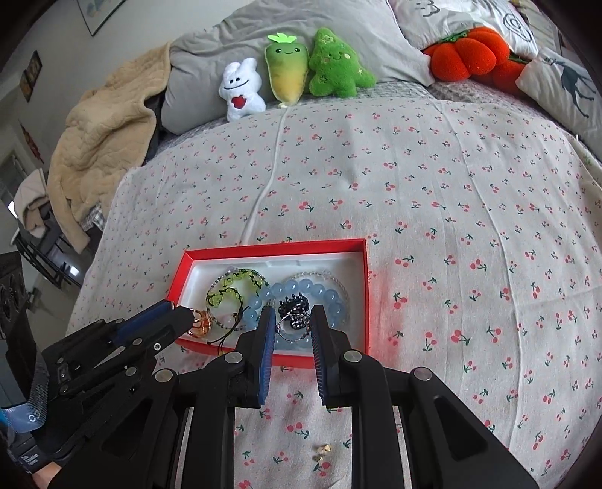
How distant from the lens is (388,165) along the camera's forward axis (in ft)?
0.926

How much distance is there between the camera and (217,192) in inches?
14.66

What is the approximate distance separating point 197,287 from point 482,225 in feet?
1.031

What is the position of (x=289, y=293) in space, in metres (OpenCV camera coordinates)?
(-0.005, 0.031, 0.183)

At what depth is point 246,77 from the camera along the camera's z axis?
47.4 centimetres

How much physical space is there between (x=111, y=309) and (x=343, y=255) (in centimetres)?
37.9

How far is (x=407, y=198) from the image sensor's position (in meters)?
0.245

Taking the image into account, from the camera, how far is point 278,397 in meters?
0.170

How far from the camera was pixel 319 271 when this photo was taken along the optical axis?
0.192m

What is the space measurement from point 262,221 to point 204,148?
0.280m

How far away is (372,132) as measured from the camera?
0.309 m

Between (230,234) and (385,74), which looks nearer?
(230,234)

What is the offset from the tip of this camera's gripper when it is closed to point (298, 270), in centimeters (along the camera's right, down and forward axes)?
(0.2, -2.2, 7.0)

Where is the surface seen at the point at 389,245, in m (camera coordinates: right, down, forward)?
(0.096, -0.009, 0.221)

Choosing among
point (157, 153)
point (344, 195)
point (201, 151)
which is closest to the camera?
point (344, 195)

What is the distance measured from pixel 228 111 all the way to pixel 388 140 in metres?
0.462

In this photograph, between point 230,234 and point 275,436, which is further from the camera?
point 230,234

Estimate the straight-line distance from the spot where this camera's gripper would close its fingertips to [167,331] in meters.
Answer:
0.086

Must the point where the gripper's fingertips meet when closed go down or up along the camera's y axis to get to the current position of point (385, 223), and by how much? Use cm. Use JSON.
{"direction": "up", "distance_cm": 6.9}

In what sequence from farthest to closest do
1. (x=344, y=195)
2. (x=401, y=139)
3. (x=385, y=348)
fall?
(x=401, y=139) > (x=344, y=195) > (x=385, y=348)

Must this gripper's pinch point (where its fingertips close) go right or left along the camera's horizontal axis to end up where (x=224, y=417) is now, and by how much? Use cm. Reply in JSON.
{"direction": "left", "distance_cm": 2.1}

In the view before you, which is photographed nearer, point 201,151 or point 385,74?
point 201,151

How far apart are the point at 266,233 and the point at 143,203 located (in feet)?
1.408

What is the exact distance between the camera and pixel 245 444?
147 millimetres

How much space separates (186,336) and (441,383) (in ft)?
0.610

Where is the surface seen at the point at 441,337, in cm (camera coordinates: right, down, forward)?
(12.2, 7.0, 15.5)

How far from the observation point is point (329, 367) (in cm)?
7.4
